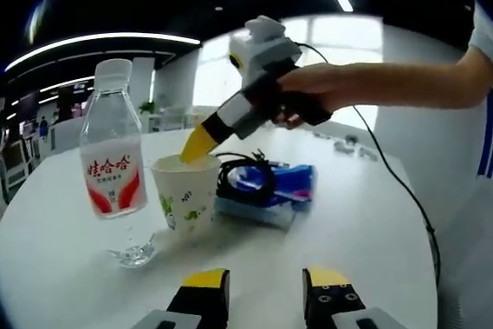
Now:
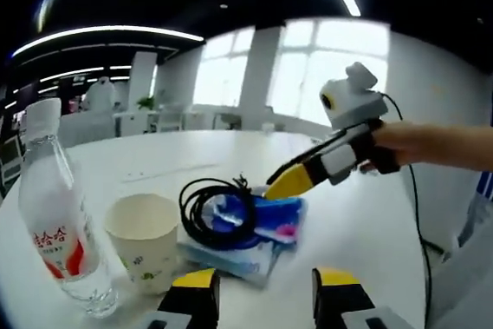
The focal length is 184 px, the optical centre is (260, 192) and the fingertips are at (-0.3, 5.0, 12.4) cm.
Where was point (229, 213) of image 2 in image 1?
[250, 181]
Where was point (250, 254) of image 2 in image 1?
[273, 208]
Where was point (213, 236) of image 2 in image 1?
[240, 194]
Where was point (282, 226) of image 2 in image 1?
[297, 190]
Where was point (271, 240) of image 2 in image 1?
[289, 199]
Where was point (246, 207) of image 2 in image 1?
[265, 174]
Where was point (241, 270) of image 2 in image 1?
[267, 217]
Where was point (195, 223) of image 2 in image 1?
[223, 186]
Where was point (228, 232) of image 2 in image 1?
[252, 192]
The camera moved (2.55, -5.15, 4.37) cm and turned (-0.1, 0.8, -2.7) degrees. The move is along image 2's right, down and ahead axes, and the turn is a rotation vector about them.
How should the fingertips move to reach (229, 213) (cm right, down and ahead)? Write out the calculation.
Same point in image 1: (250, 181)
Lens distortion: small
With the camera's turn undone = (250, 181) rotated by (0.1, -0.8, 2.7) degrees = (248, 180)
Shift in y = 180 - 213 = -33 px
Pixels from centre = 180 - 192 = -12 px
Depth = (focal length * move down - pixels from centre * move ahead) / shift = (184 * (-5.15) - (-12) * 4.37) / (-33) = (-947.6 - (-52.44)) / (-33) = -895.16 / (-33) = 27.1 cm
Right of the camera: about -4.7 cm
Down from the camera: about 3.3 cm
Offset = (right, down, depth) - fingertips = (-4.7, 3.3, 27.1) - (-0.3, 5.0, 12.4) = (-4.4, -1.7, 14.7) cm
Would the fingertips close on that exact spot? no
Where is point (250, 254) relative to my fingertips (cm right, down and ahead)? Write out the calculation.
Same point in image 1: (273, 208)
Lens distortion: small
With the camera's turn undone = (273, 208) rotated by (0.1, -0.8, 2.7) degrees = (270, 208)
Shift in y = 208 - 254 = -46 px
Pixels from centre = 208 - 192 = 16 px
Depth = (focal length * move down - pixels from centre * move ahead) / shift = (184 * (-5.15) - 16 * 4.37) / (-46) = (-947.6 - 69.92) / (-46) = -1017.52 / (-46) = 22.1 cm
Right of the camera: about -1.2 cm
Down from the camera: about 7.9 cm
Offset = (right, down, depth) - fingertips = (-1.2, 7.9, 22.1) - (-0.3, 5.0, 12.4) = (-0.9, 2.9, 9.7) cm
Would the fingertips close on that exact spot? no
